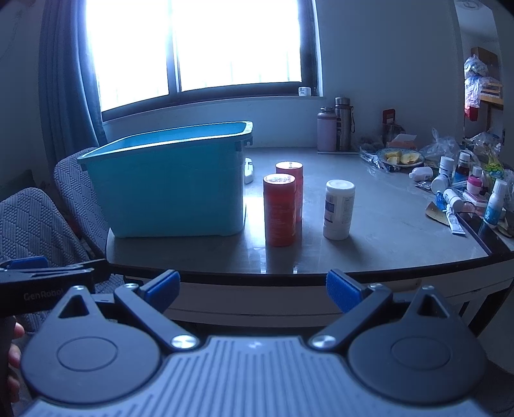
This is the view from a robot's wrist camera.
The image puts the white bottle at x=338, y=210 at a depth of 0.354 m.
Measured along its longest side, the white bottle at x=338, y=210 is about 0.099 m.
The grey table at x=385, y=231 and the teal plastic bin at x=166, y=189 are 0.383 m apart.
